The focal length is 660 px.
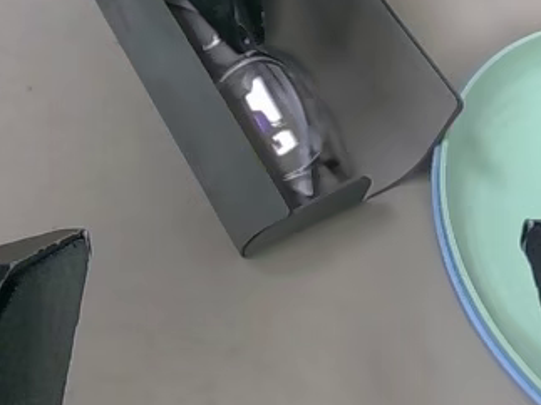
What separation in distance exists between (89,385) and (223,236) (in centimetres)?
7.3

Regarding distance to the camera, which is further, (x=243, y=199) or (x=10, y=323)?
(x=243, y=199)

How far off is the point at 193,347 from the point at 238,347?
0.64 inches

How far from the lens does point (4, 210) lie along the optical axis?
0.821 ft

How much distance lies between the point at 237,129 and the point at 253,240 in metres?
0.04

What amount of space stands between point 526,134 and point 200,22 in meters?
0.15

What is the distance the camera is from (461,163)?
27.2 centimetres

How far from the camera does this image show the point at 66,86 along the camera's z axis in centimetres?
27.3

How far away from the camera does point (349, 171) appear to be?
262 millimetres

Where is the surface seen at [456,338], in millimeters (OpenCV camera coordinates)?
(70, 51, 255)

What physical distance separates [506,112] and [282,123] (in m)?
0.10

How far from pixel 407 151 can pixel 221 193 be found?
7.1 cm

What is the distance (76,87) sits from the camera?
274 mm

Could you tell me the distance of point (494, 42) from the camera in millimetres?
315

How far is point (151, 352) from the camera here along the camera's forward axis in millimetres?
236

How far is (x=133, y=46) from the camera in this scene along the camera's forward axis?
0.27m

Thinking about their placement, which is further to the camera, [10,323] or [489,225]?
[489,225]

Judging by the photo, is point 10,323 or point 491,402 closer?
point 10,323

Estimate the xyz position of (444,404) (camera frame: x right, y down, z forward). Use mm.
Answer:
(63, 73, 245)

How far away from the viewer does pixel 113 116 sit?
10.70 inches

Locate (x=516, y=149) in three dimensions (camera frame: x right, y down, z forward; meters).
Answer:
(0.103, -0.022, 0.283)
